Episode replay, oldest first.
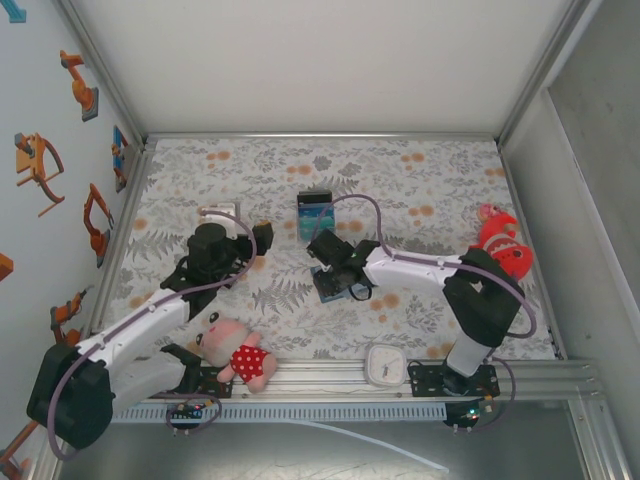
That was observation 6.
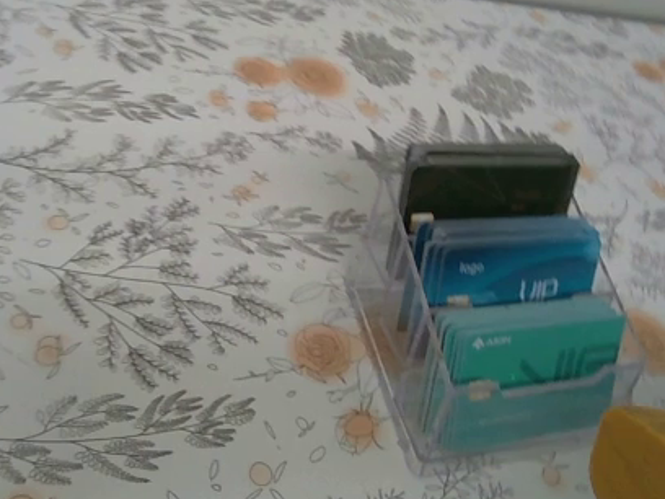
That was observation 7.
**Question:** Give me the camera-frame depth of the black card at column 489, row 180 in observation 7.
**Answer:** Approx. 298mm.

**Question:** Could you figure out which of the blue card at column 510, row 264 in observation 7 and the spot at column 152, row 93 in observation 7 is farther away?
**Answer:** The spot at column 152, row 93 in observation 7.

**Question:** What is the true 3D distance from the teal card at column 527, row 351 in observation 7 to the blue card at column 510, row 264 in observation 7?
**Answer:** Approx. 37mm.

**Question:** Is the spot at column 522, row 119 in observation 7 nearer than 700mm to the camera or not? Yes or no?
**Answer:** Yes.

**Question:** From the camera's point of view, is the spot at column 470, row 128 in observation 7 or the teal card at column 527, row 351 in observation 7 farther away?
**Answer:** The spot at column 470, row 128 in observation 7.

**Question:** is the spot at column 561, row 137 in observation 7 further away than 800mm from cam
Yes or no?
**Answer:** No.

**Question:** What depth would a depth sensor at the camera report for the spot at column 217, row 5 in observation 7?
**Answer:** Approx. 443mm.

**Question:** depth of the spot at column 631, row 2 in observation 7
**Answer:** Approx. 700mm.

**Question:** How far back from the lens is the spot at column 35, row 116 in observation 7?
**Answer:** Approx. 332mm.

